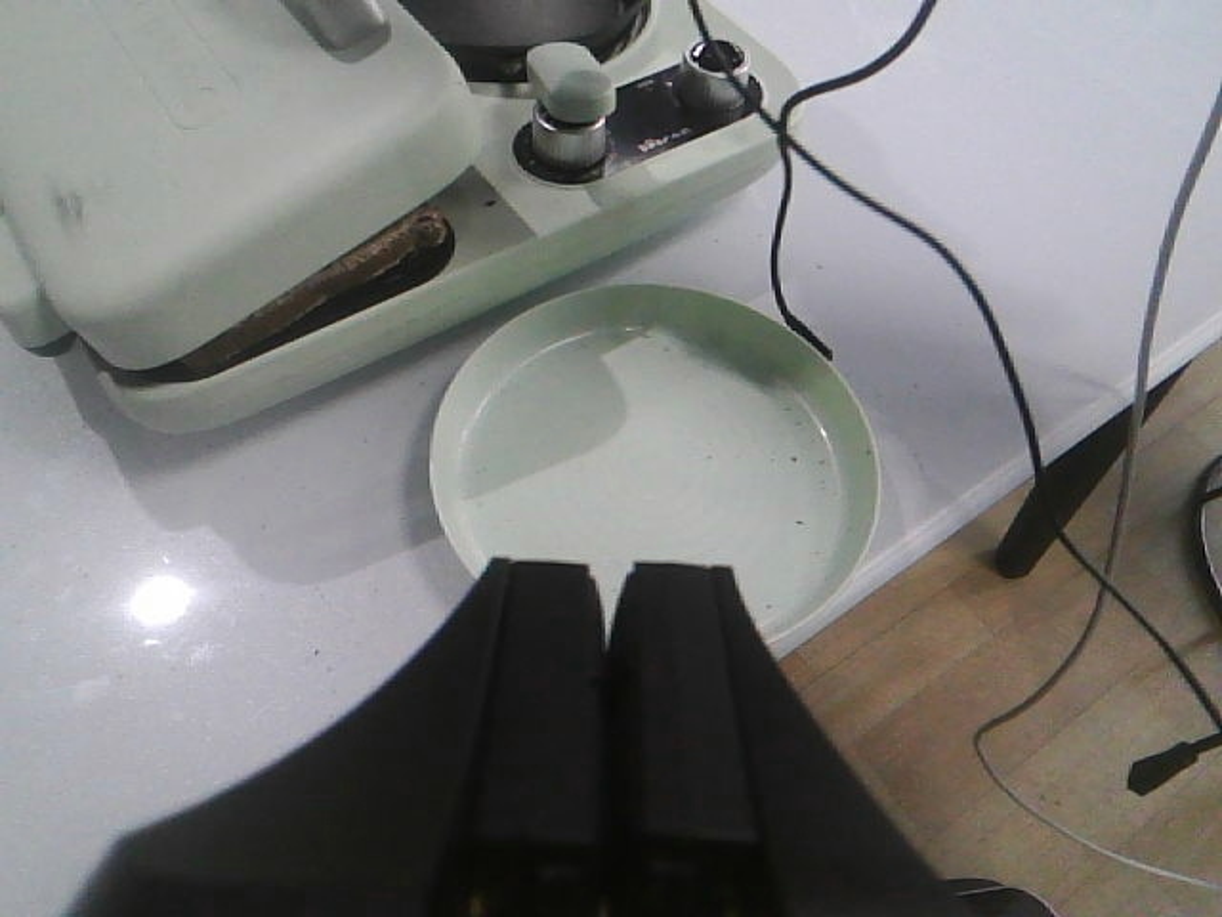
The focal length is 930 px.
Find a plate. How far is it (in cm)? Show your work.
Location: (631, 425)
Edges: (442, 406), (878, 496)
Apparent size = √((878 − 442)² + (496 − 406)²) = 445 px
Physical size ≈ 18.4 cm
Depth = focal length × physical size ÷ apparent size = 930 × 18.4 ÷ 445 = 38.5 cm
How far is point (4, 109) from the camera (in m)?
0.359
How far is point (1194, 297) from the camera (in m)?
0.484
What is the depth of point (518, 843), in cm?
7.1
